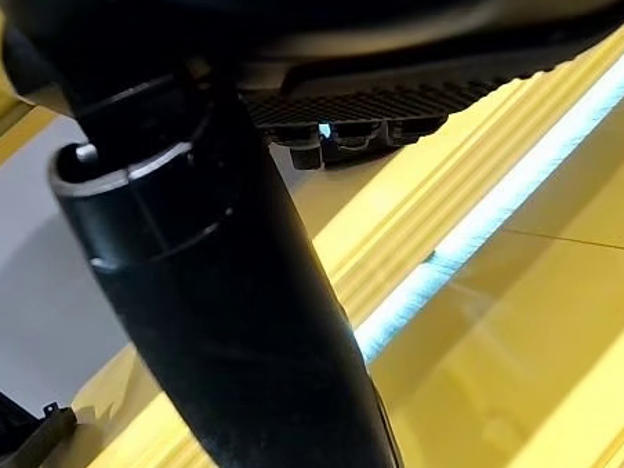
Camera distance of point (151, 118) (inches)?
2.1
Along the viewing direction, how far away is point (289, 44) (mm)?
49
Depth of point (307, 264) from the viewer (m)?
0.066
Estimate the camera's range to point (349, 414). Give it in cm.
7.1
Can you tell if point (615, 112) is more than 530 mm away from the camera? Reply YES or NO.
YES.
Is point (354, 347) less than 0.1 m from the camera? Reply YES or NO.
YES.
